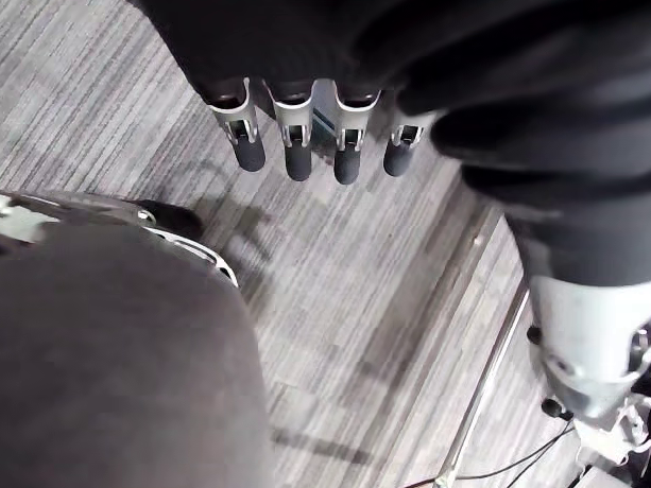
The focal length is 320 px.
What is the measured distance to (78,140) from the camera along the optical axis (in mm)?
514

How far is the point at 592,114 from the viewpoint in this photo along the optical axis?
0.052 metres

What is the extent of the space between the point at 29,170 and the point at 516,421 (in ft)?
4.704

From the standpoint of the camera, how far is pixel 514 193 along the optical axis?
2.79 inches

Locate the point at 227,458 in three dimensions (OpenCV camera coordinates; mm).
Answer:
(-29, 65, 97)

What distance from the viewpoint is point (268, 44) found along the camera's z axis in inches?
2.80

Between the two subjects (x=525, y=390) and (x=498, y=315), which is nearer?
(x=498, y=315)

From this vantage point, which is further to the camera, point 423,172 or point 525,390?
point 525,390

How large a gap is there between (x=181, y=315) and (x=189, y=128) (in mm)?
544

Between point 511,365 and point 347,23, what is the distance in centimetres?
123.1

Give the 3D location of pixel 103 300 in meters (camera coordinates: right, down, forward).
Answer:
(-0.071, 0.018, 0.106)

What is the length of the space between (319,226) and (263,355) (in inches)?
11.50

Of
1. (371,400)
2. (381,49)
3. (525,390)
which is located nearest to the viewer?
(381,49)

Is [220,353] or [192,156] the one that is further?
[192,156]

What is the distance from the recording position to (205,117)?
23.04 inches

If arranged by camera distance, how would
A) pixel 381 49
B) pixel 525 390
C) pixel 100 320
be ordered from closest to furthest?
pixel 381 49 → pixel 100 320 → pixel 525 390

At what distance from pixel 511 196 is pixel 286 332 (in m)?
0.656

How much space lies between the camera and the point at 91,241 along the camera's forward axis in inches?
5.57

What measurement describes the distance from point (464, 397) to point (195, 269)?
103.0cm

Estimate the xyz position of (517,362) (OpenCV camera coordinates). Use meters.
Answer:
(0.640, 0.393, 1.054)

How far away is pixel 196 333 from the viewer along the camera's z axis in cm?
11.4

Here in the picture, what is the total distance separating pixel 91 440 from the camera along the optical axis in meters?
0.074

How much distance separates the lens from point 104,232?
15.3 centimetres
